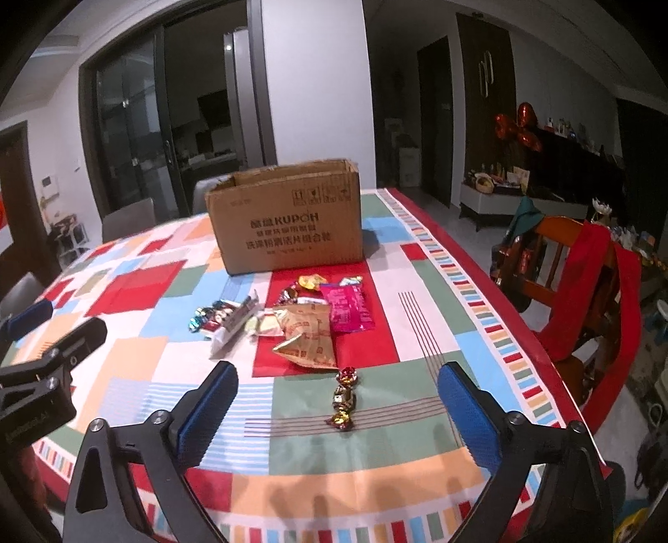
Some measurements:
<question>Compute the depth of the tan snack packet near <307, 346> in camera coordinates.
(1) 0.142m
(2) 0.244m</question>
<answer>(2)</answer>
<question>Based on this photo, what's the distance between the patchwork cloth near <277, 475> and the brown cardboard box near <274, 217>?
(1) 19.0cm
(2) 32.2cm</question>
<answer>(2)</answer>
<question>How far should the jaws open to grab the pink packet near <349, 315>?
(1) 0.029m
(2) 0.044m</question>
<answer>(2)</answer>
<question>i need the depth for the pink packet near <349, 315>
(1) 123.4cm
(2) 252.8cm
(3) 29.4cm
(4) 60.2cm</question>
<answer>(3)</answer>
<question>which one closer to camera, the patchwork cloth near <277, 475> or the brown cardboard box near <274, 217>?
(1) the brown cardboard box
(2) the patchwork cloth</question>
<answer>(2)</answer>
